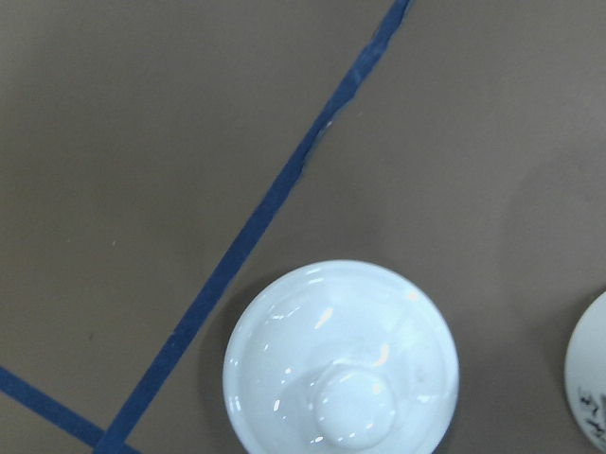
What's the spatial distance between the surface at [353, 204] and the surface at [430, 41] in inches? A rough figure will do. Digits only.
4

how far between the surface at [547, 185] and the surface at [133, 79]
Give it in inches. A rough figure will do. Digits only.
8

What depth would a depth sensor at the camera report for the surface at [430, 41] in inches? A rough figure will do. Digits only.
9

